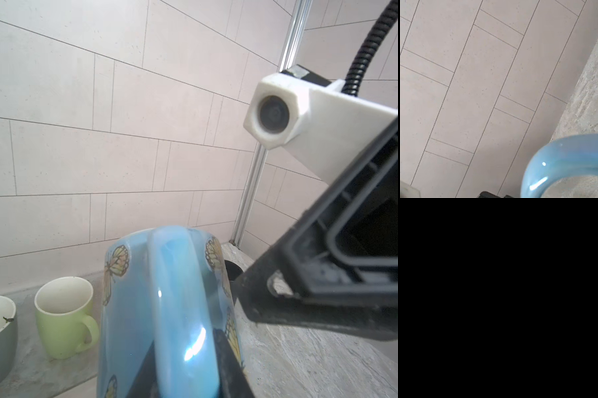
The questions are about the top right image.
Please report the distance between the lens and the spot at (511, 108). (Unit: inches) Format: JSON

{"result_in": 28.0}

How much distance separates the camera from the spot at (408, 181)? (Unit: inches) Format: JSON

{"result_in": 26.7}

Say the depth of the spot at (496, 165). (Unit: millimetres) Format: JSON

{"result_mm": 734}

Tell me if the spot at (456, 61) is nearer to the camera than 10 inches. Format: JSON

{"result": false}

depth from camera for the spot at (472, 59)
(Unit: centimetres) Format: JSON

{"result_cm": 66.3}

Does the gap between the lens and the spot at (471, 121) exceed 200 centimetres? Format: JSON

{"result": false}

